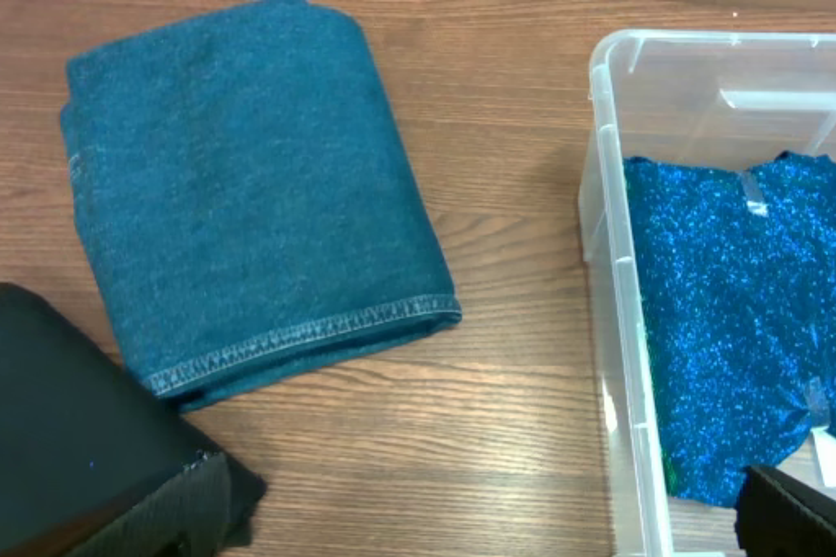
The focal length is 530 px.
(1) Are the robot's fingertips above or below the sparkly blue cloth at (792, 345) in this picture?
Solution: Below
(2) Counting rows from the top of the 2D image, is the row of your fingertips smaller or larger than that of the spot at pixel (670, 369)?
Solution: Larger
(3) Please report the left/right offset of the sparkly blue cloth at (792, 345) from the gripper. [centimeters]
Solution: Right: 19.8 centimeters
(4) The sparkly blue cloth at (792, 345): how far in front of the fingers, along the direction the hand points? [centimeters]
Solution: 21.5 centimeters
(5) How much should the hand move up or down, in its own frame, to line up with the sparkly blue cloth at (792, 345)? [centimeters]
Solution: Down: 10.3 centimeters
